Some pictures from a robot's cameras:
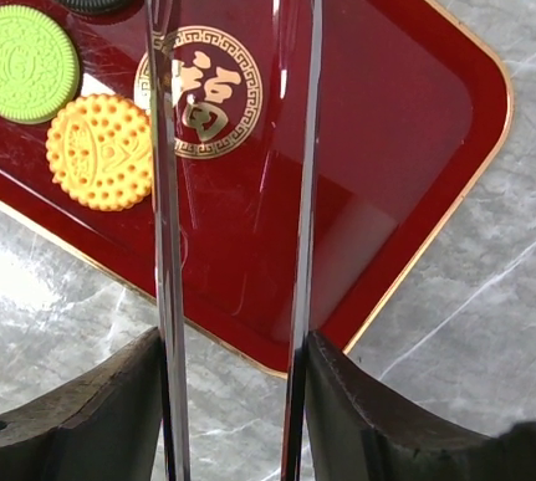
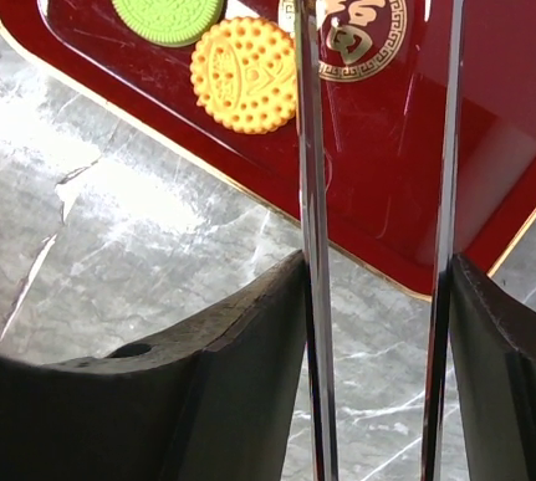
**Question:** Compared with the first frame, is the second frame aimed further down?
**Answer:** yes

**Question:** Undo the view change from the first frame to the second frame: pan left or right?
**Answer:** right

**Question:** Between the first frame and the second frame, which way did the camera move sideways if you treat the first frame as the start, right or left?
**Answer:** left

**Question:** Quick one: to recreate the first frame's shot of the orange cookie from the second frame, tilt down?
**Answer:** no

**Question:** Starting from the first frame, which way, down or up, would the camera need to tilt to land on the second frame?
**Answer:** down

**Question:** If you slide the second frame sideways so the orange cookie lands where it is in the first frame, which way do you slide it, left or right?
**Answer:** left

